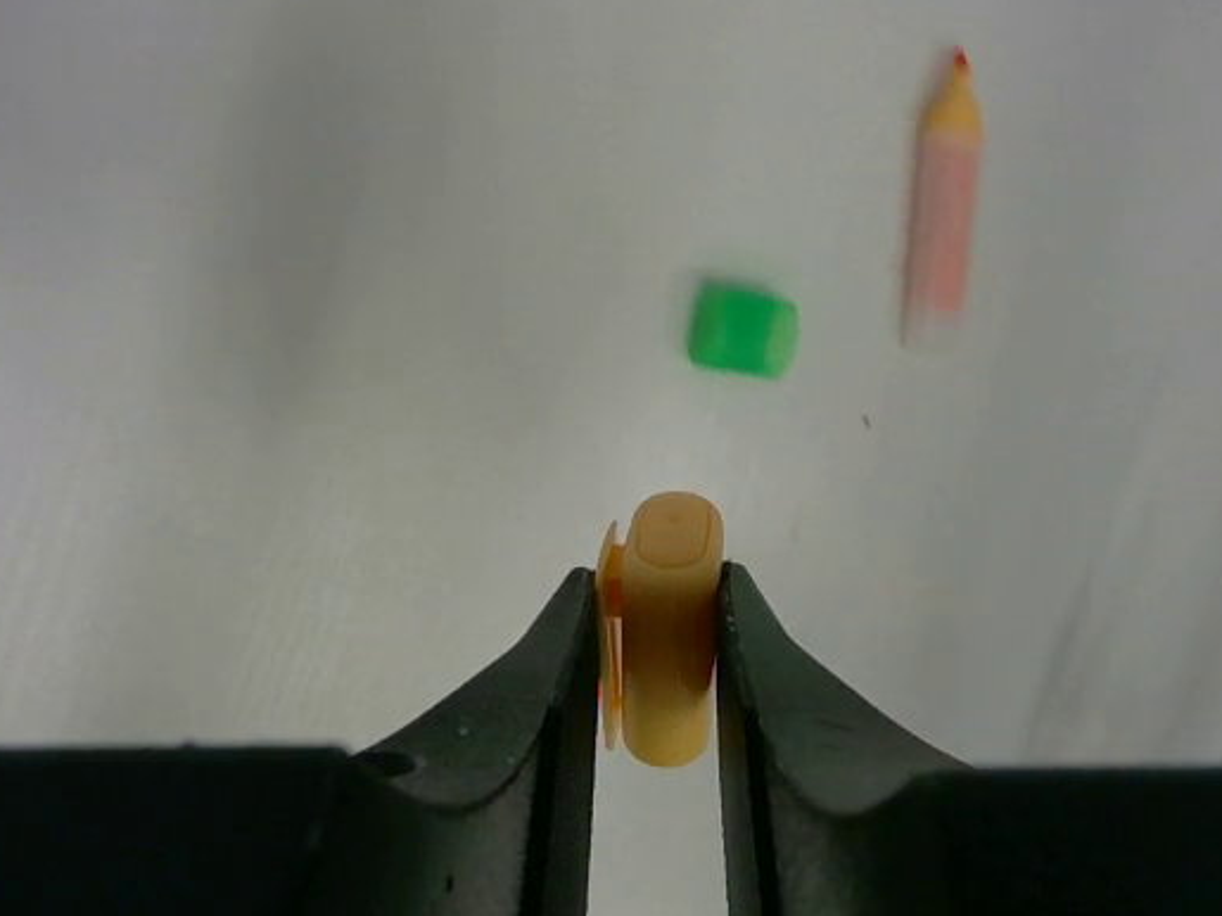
**Please estimate how far the bright green cap near (741, 326) lies from the orange pen near (938, 266). Tell me briefly.**
Somewhere around 9.8 centimetres.

**how long the orange pen near (938, 266) in real life
Tell me briefly.**
Estimated 9.6 centimetres.

**Depth of the orange pen near (938, 266) from the viewer? Tell me briefly.**
About 34.2 centimetres from the camera.

